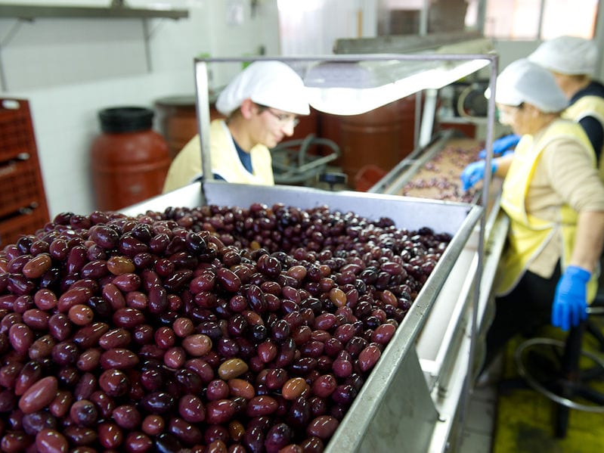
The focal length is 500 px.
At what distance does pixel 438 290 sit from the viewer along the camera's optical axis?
38.9 inches

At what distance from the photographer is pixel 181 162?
2.28 m

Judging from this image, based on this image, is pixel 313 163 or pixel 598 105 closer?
pixel 598 105

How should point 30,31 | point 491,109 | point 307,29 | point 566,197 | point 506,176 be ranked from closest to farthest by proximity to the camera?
point 491,109 < point 566,197 < point 506,176 < point 30,31 < point 307,29

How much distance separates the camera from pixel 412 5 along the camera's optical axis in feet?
26.3

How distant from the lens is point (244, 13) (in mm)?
5829

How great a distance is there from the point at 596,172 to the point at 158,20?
3.90 m

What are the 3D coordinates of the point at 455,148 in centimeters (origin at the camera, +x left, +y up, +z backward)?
(-115, 58, -372)

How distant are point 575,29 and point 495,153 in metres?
6.74

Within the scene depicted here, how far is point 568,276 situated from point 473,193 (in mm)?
676

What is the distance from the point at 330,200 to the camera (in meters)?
1.77

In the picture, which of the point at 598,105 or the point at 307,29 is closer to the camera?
the point at 598,105

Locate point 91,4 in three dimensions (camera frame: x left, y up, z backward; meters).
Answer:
(1.59, 1.68, -3.82)

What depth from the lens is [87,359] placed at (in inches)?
30.7

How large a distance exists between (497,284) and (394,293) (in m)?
1.51

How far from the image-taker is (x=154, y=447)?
2.40 feet

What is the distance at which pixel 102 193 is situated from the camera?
12.7 ft

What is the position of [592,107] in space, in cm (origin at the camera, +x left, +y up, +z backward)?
(-169, 70, -287)

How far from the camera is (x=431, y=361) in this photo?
1334mm

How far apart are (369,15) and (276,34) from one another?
76.8 inches

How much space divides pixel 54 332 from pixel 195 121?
3.60 metres

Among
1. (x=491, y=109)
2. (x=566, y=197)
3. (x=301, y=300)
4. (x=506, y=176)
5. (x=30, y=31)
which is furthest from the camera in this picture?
(x=30, y=31)

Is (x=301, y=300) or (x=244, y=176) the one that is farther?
(x=244, y=176)
